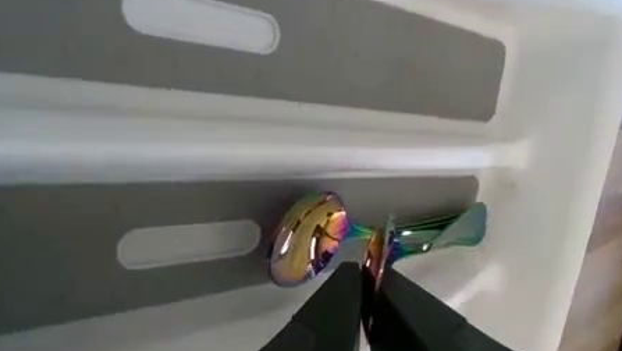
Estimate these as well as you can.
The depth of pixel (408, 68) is 17.2 centimeters.
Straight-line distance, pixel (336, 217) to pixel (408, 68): 6.6 centimeters.
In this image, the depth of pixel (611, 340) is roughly 48.4 centimeters.
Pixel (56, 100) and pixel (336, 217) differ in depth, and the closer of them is pixel (56, 100).
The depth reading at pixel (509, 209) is 22.0 centimeters.
